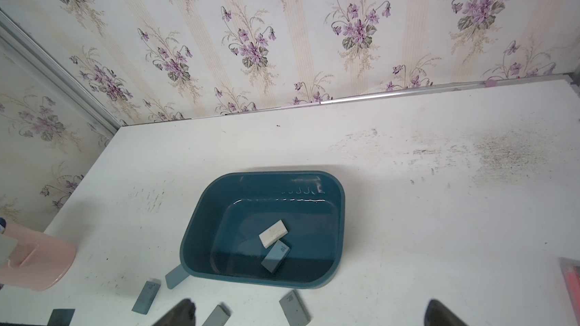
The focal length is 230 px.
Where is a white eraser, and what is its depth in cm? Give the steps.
Pixel: (272, 234)
Endpoints: (261, 242), (284, 226)
Size in the image = √((284 - 261)² + (242 - 226)²) = 28 px
Physical size ≈ 4.5 cm
Depth = focal length × physical size / size in the image = 230 × 4.5 / 28 = 37.0 cm
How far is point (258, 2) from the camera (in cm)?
45.8
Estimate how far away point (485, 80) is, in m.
0.513
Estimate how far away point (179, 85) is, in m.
0.610
